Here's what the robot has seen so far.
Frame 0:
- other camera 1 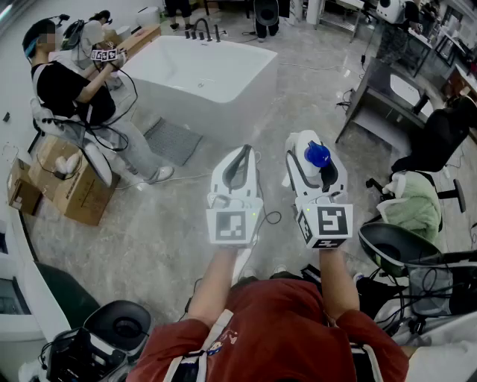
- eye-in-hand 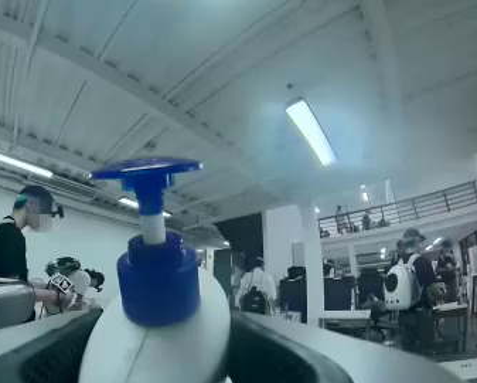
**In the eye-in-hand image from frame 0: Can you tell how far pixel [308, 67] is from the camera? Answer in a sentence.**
Pixel [308, 67] sits about 182 cm away.

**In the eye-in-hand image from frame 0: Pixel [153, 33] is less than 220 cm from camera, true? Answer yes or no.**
yes

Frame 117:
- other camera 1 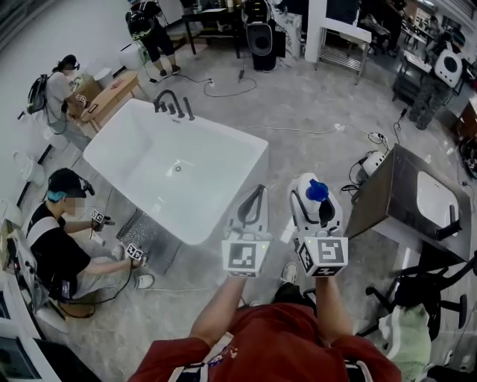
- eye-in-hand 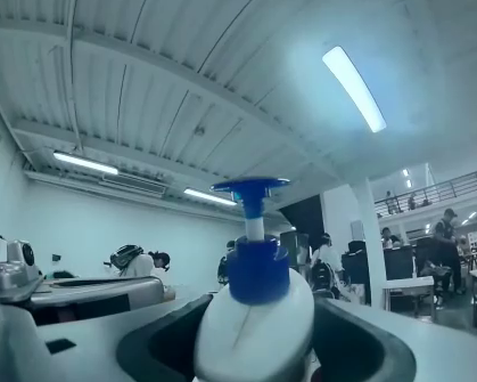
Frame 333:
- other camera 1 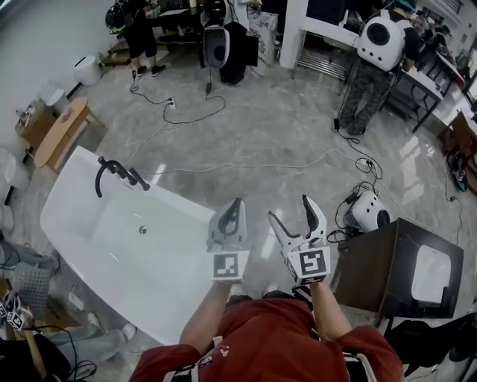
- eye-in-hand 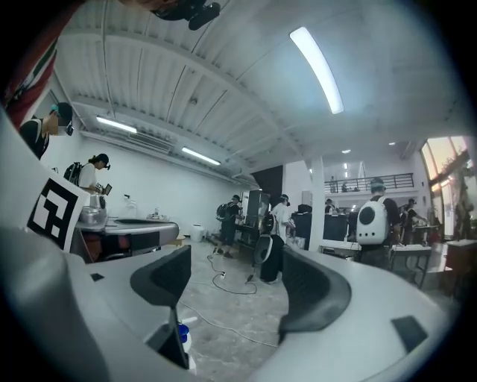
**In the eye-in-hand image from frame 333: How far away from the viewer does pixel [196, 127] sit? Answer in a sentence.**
The depth is 232 cm.

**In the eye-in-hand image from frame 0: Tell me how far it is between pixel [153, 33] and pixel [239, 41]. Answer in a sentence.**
My estimate is 67 cm.

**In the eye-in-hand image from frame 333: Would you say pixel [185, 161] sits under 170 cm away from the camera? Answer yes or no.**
no

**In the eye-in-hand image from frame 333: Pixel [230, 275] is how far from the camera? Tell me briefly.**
Close to 174 cm.

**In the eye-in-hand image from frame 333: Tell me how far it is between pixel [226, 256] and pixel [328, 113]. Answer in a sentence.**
I get 369 cm.

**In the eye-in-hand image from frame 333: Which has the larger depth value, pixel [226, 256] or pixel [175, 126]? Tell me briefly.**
Looks like pixel [226, 256].

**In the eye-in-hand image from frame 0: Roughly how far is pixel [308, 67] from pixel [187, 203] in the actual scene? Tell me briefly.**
Around 316 cm, point to point.

